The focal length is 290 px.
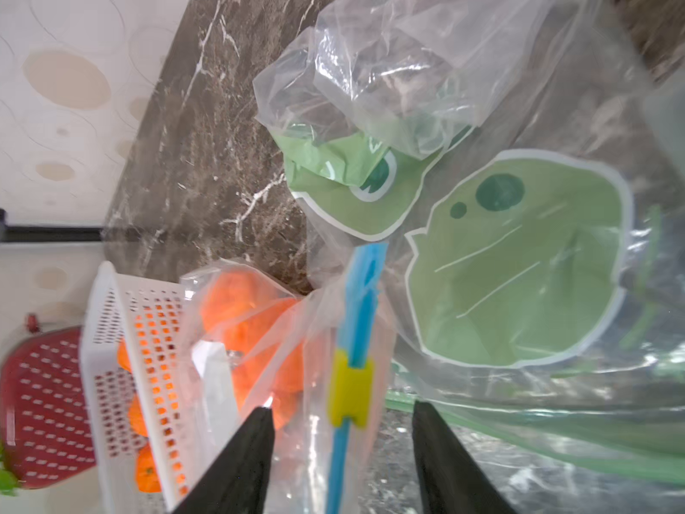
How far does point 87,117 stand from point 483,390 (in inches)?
29.50

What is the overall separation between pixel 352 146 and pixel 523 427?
0.19 meters

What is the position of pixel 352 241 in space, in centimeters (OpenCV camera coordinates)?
(0.9, -1.3, 24.4)

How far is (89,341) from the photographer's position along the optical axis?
0.45 m

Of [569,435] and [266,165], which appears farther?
[266,165]

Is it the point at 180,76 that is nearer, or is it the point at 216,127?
the point at 216,127

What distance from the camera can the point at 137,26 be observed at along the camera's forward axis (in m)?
0.45

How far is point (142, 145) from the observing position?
54.5cm

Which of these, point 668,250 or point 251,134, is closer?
point 668,250

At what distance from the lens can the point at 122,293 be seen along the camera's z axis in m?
0.33

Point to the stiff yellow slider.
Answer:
(350, 391)

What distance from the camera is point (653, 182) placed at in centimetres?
13.4

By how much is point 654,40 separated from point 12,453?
82.9 centimetres

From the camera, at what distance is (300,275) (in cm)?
28.8

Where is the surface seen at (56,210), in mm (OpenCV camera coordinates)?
(-692, -105, 694)

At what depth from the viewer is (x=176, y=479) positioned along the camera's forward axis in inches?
10.61

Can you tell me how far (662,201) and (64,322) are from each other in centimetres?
79.5

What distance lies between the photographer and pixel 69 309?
71.3 cm
